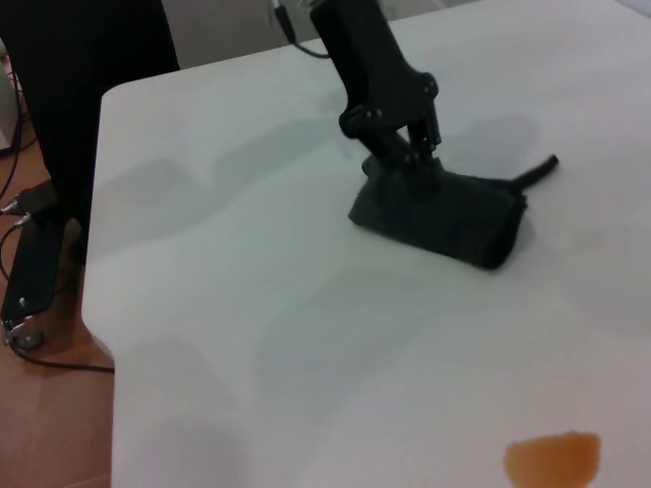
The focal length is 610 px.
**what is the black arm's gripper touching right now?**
it looks like it's touching a dark, folded cloth-like item.

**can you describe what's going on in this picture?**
a black robot arm is reaching down over a white table and its gripper is at a dark folded cloth-like item. there's an orange object near the bottom edge of the view. off to the left you can see some dark equipment with cables and a reddish-brown floor.

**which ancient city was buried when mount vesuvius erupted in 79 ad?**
pompeii was buried by the eruption, along with nearby herculaneum.

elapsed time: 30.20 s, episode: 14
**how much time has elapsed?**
30.20 s

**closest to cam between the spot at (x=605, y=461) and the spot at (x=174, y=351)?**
The spot at (x=605, y=461)

